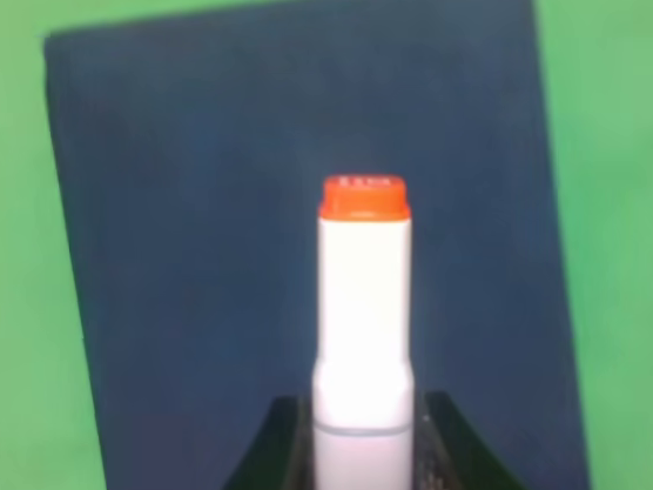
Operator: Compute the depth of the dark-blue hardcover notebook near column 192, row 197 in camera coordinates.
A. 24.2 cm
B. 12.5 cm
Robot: A
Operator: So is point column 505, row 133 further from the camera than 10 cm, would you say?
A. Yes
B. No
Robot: A
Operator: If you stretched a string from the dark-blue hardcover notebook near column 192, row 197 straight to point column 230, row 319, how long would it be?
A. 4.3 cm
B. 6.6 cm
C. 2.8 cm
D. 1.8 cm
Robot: A
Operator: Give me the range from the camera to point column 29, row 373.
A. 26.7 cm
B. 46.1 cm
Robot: A
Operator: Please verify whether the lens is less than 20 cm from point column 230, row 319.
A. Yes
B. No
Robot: B
